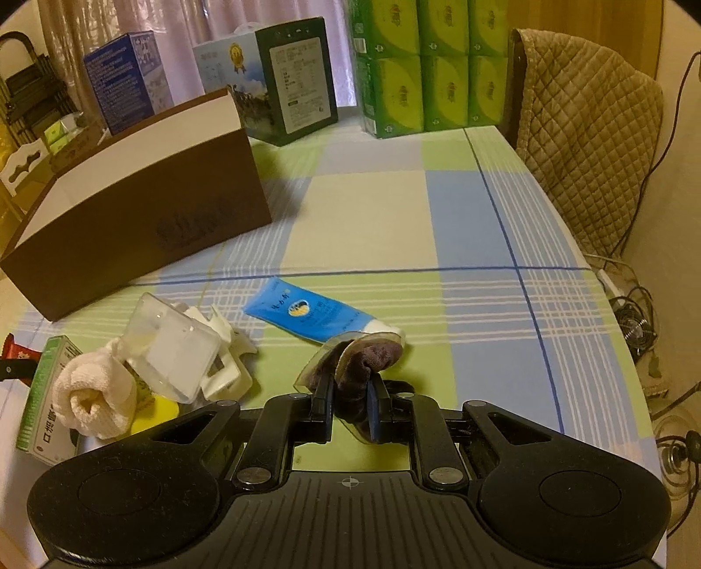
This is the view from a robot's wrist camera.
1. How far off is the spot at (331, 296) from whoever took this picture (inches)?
10 in or so.
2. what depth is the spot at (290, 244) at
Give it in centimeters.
The spot at (290, 244) sits about 31 cm away.
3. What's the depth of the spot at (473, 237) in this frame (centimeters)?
Around 29 cm.
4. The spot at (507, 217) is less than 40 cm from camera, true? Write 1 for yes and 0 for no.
1
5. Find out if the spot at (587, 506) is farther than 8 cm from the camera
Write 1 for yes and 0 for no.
0
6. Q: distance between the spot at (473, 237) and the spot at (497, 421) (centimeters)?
Looks like 24 cm.
